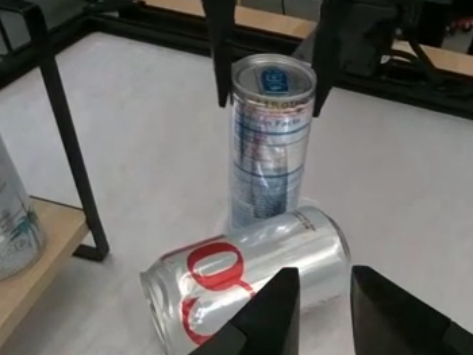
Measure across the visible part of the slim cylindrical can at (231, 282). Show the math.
Real size ≈ 12.1 cm
Edges: (153, 313), (344, 239)
Size in the image = √((344 − 153)² + (313 − 239)²) = 205 px
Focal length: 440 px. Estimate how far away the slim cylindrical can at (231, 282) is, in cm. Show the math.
Depth = focal length × real size ÷ size in the image = 440 × 12.1 ÷ 205 = 26.0 cm
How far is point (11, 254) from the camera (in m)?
0.242
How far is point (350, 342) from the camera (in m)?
0.294
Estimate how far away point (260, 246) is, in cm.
26.2
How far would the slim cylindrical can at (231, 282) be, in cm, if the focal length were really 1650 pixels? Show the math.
Depth = focal length × real size ÷ size in the image = 1650 × 12.1 ÷ 205 = 97.4 cm
